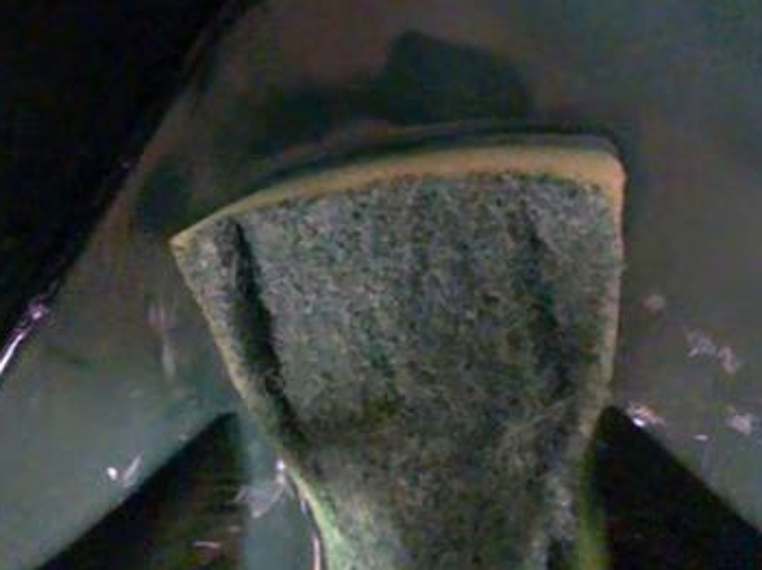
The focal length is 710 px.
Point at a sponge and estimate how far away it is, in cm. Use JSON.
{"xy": [406, 277], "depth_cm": 8.3}
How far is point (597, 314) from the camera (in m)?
0.083
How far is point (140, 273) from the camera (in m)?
0.102
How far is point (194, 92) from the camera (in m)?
0.100
